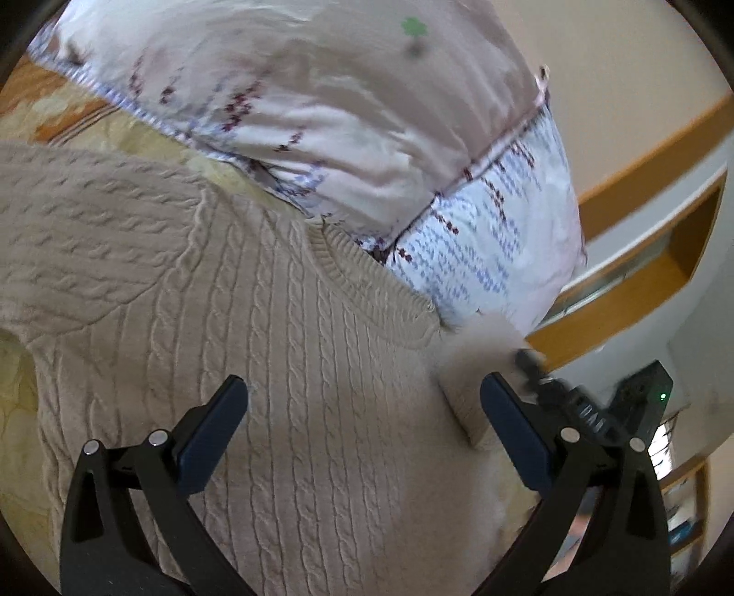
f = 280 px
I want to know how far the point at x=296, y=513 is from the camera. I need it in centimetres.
~11.5 cm.
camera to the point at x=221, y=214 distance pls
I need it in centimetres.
~17.4 cm.
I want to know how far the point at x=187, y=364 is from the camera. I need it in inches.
~4.5 in.
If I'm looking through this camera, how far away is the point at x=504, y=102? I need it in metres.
~0.240 m.
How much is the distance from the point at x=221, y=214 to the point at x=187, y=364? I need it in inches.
~4.3 in.
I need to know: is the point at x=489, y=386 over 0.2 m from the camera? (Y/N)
N.
